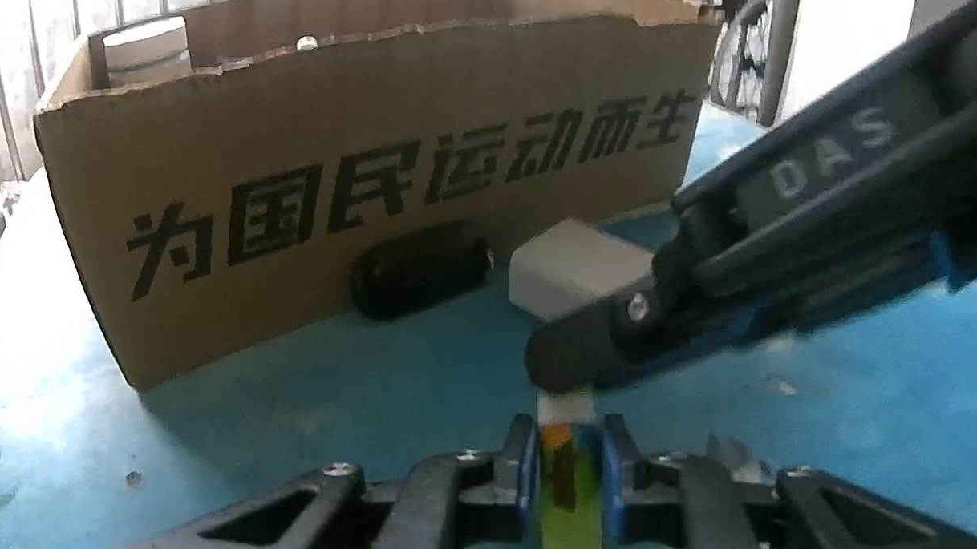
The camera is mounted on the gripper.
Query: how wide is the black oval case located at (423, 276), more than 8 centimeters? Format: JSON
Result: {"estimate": false}
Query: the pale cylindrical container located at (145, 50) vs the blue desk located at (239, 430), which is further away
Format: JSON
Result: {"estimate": "pale cylindrical container"}
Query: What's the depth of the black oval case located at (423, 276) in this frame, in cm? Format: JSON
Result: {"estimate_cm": 23.7}
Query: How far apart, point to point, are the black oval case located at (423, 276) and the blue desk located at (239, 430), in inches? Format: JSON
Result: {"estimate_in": 3.8}
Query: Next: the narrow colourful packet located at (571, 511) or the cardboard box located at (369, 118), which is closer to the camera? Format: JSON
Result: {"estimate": "narrow colourful packet"}
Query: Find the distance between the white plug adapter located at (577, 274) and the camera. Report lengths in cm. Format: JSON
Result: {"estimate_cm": 23.0}
